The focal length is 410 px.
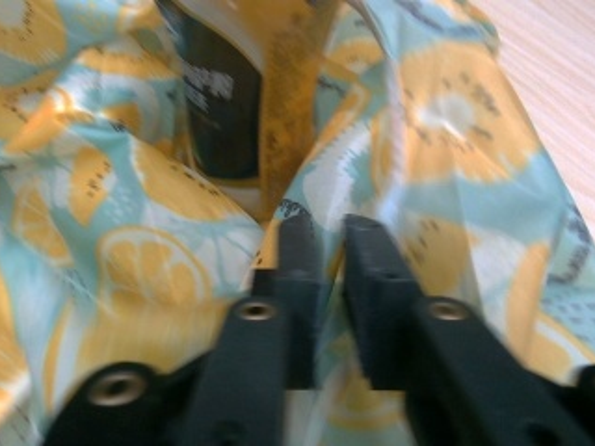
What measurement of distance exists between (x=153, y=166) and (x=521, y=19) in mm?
289

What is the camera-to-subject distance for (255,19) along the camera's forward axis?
3.96 inches

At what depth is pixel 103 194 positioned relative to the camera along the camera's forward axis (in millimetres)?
124

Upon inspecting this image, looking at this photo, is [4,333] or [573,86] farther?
[573,86]

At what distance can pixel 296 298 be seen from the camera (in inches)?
3.10

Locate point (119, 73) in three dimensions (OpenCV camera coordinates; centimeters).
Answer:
(-7.0, -5.9, 15.8)

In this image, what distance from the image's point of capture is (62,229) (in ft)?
0.414

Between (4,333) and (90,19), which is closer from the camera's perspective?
(4,333)

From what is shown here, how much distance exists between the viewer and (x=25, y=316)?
11.0 cm

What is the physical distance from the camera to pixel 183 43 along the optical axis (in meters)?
0.115

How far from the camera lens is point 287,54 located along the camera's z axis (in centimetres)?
10.9

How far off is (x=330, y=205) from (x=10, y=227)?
10.6cm

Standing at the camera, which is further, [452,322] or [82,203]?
[82,203]

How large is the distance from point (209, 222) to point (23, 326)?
5.8 centimetres

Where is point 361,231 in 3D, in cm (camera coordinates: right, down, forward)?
(1.5, 0.2, 9.5)

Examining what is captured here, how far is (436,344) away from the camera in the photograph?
62mm

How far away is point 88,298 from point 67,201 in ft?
0.104

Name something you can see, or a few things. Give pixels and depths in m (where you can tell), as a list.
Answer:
- bottle [220,103]: 0.131 m
- cloth [322,214]
